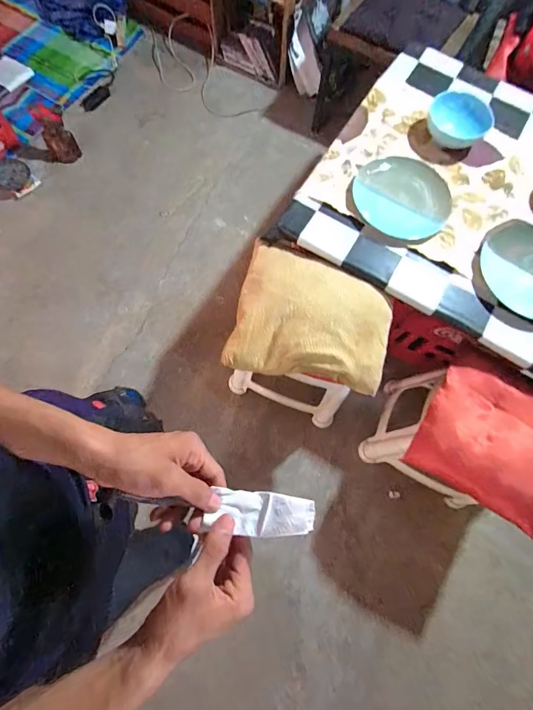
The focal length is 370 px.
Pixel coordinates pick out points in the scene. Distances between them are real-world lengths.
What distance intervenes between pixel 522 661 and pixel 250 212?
1.80 m

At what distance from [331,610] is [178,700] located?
546 mm

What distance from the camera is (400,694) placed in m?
1.09

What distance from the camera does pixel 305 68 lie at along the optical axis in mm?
1652

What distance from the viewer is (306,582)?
1.17 metres

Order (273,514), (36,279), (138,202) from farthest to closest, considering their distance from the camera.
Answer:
(138,202), (36,279), (273,514)

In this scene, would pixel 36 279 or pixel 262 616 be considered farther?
pixel 36 279

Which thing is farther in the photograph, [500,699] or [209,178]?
[209,178]

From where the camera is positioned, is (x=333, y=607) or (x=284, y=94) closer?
(x=333, y=607)

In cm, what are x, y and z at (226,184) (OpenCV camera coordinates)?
(-17.1, -73.9, 159.5)

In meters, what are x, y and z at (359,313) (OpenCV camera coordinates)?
(0.220, -0.097, 0.872)

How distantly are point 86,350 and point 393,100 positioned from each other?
1.29m

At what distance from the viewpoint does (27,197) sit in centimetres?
150.9

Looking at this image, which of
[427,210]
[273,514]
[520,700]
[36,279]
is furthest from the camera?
[36,279]

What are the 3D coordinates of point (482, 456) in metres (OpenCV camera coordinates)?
(0.492, 0.231, 0.841)

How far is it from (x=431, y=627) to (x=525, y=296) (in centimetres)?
104.7

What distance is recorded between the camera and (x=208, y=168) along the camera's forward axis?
62.50 inches

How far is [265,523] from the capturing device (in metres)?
0.32

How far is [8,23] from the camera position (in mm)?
1698

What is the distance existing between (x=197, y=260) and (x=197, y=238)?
0.323ft

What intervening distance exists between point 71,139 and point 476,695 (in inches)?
93.81

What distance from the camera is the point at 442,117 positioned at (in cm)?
100.0

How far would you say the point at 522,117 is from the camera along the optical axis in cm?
107.0
